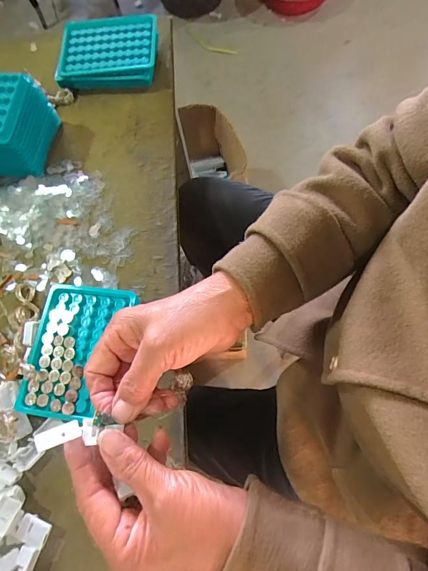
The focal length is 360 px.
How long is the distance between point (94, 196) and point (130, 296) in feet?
0.465

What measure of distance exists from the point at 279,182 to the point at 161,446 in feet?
3.741

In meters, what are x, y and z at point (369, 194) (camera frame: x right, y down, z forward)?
(0.125, -0.072, 0.288)

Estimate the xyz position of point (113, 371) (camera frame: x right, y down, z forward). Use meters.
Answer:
(-0.074, 0.063, 0.263)

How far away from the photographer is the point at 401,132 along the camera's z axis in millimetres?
269

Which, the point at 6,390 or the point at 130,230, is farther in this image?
the point at 130,230

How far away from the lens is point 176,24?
1496 millimetres

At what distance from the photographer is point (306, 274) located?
11.17 inches

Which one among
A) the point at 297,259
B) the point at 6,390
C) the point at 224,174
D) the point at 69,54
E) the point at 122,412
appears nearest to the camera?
the point at 122,412

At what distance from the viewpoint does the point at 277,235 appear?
273mm

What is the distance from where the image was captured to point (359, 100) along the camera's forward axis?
4.486 feet

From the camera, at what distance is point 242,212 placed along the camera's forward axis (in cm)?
48.5

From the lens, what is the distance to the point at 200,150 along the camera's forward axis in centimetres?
113.2

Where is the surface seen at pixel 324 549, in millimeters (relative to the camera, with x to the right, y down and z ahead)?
(66, 158, 216)

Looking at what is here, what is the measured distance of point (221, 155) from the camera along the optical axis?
114.0 centimetres

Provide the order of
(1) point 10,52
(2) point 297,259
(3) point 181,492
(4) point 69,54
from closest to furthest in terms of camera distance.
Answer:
(3) point 181,492 < (2) point 297,259 < (4) point 69,54 < (1) point 10,52

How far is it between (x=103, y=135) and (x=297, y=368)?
37.5 cm

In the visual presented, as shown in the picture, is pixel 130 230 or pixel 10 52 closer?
pixel 130 230

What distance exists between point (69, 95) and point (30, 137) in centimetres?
11.0

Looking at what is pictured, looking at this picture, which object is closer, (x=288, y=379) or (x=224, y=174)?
(x=288, y=379)

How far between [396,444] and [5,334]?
1.209ft

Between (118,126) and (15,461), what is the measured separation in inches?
15.59

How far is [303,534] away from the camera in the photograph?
22.4cm
